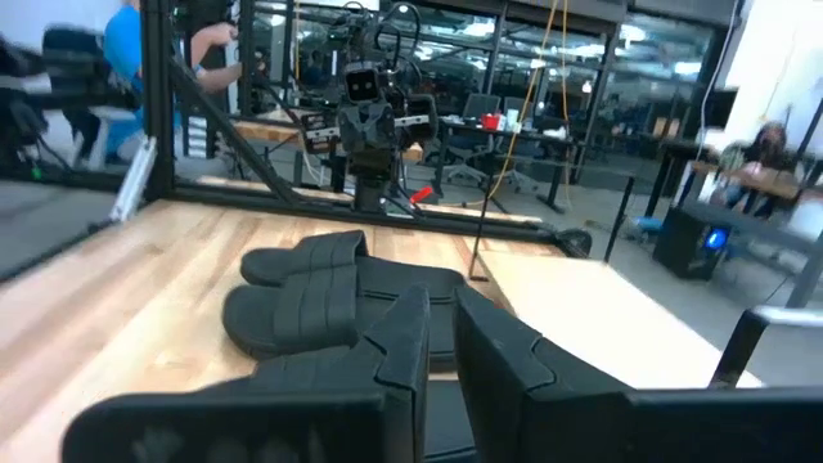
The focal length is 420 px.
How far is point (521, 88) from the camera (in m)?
4.79
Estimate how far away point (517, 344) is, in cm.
7.3
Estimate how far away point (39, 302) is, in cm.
39.6
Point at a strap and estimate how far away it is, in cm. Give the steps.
Location: (324, 251)
Endpoints: (289, 257), (365, 244)
Apparent size = √((365 - 289)² + (257 - 244)²) = 77 px
True size ≈ 9.6 cm
Depth = focal length · true size / apparent size = 420 · 9.6 / 77 = 52.4 cm
